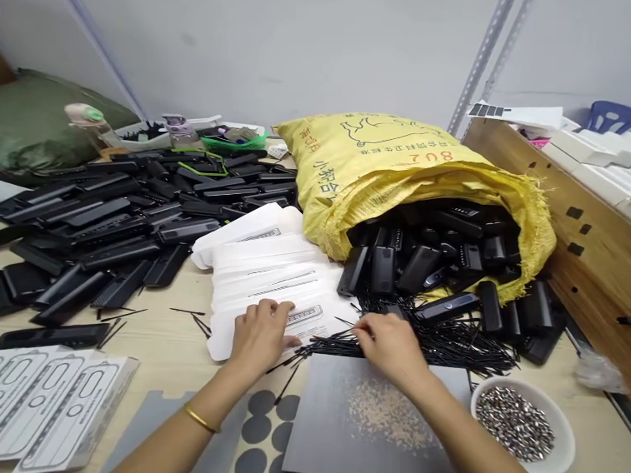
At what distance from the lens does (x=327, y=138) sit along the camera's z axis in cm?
66.4

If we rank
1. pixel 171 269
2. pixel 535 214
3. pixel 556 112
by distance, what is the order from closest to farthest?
pixel 535 214 < pixel 171 269 < pixel 556 112

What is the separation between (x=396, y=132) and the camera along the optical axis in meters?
0.612

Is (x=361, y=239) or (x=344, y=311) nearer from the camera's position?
(x=344, y=311)

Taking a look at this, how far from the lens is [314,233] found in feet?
1.706

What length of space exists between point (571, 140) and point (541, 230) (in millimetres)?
272

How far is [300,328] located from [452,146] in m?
0.602

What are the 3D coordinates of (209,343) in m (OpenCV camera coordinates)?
(-0.152, 0.211, 0.420)

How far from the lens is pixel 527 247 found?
42.4cm

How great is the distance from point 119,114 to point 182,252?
1.168 meters

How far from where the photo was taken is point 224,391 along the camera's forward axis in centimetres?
30.1

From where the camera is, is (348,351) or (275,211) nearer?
(348,351)

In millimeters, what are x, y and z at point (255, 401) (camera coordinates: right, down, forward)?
(-78, 296, 373)

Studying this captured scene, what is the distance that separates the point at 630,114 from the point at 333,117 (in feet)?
4.512

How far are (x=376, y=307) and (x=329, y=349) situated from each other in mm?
115

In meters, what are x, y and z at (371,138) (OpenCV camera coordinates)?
(0.138, -0.315, 0.616)

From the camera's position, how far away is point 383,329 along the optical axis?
0.314m

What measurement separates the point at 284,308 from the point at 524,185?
469mm

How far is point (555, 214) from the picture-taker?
444 millimetres

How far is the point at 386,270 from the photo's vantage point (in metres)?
0.466

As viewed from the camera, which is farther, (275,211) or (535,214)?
(275,211)

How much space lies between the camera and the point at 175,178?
2.660 ft

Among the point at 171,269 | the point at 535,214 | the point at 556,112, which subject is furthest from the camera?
the point at 556,112
